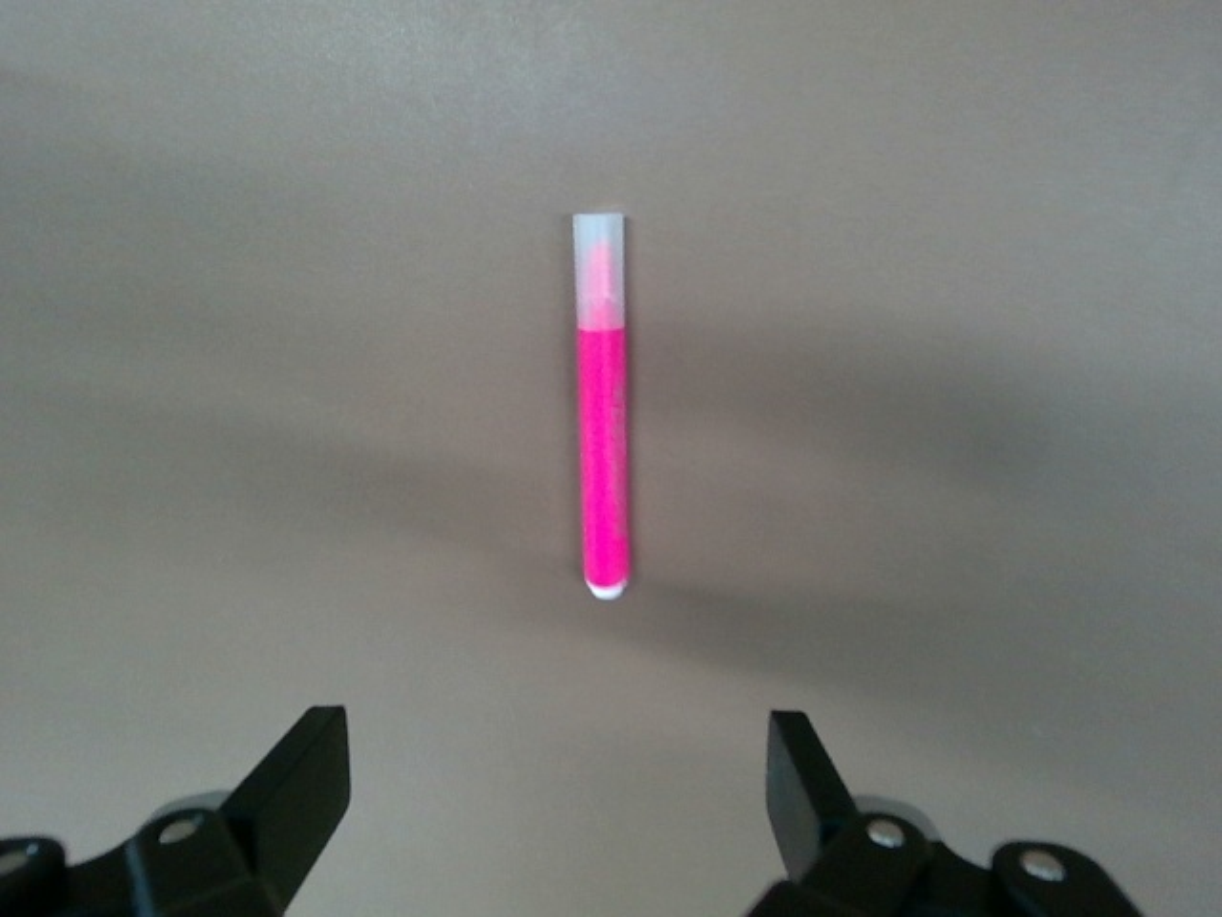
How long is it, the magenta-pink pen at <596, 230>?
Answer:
roughly 131 mm
